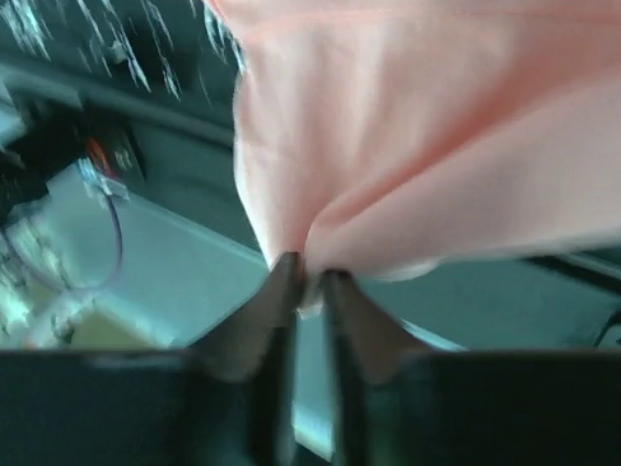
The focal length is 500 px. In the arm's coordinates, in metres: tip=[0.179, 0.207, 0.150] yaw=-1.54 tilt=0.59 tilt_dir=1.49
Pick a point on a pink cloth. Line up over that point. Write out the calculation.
Pink cloth: pixel (481, 75)
Going straight down, the gripper lands at: (341, 221)
Offset right in the image ≈ 0.007 m
Offset up in the image ≈ -0.001 m
Image right, in the arm's axes = (cos(yaw), sin(yaw)) = (cos(-1.54), sin(-1.54)) = (0.031, -1.000)
Image up, in the arm's axes = (-sin(yaw), cos(yaw)) = (1.000, 0.031)
Move = offset right × image right + offset up × image up = 0.007 × (0.031, -1.000) + (-0.001) × (1.000, 0.031) = (-0.001, -0.007) m
Goal = tip + move = (0.179, 0.207) + (-0.001, -0.007) = (0.178, 0.200) m
Length of the move = √((-0.001)² + (-0.007)²) = 0.007 m
Lined up already (within 0.02 m)? 0.007 < 0.02, so yes
